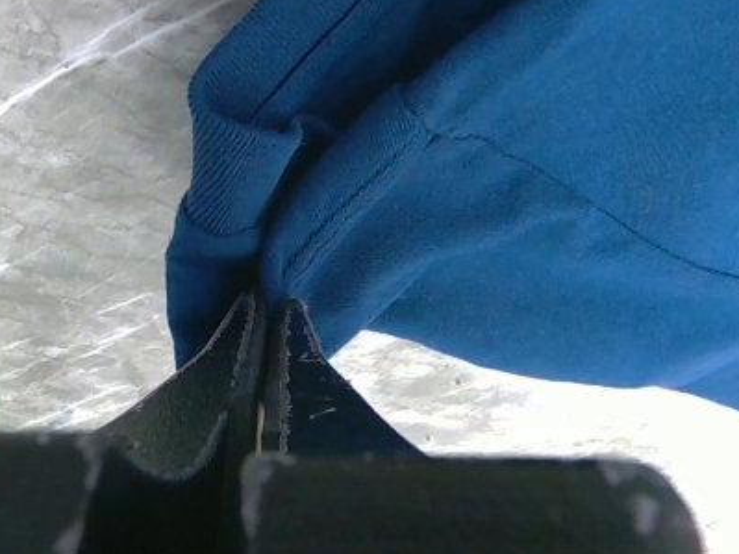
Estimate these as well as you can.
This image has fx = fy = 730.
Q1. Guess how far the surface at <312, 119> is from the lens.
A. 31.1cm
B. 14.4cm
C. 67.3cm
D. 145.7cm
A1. B. 14.4cm

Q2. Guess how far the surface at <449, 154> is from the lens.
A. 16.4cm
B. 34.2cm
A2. A. 16.4cm

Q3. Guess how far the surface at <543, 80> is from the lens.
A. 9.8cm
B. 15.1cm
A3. B. 15.1cm

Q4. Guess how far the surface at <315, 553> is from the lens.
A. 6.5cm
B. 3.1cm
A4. B. 3.1cm

